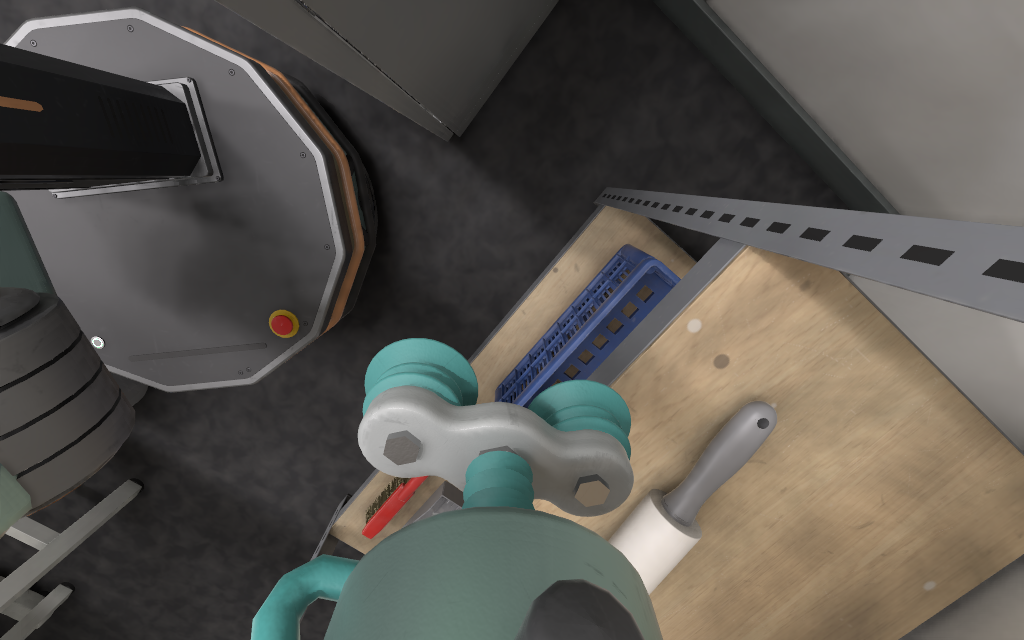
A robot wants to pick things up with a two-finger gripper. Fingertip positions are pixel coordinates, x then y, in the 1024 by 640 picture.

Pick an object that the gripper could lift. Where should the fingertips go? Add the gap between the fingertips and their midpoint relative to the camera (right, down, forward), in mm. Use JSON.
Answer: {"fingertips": [[271, 309], [295, 338]], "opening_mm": 57, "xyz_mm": [-367, 7, 705]}

